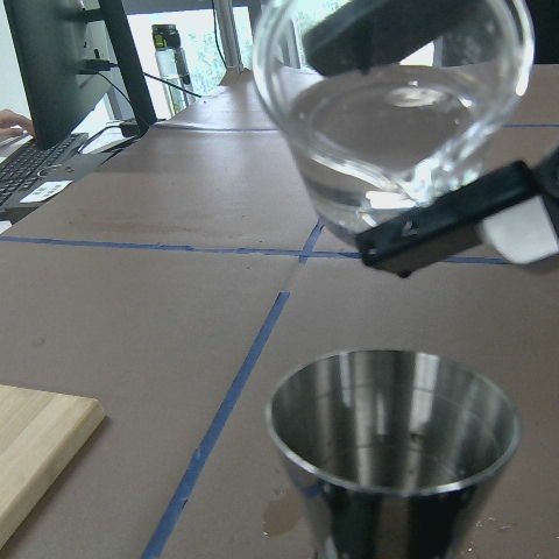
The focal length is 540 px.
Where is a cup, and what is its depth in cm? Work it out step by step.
Pixel: (388, 93)
Opposite edges: (274, 121), (503, 121)
Size in the image = 503 − 274 = 229 px
Physical size ≈ 5.0 cm
Distance = focal length × physical size / size in the image = 540 × 5.0 / 229 = 11.8 cm
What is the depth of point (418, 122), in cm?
12.1
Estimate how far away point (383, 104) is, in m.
0.122
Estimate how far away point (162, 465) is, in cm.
35.7
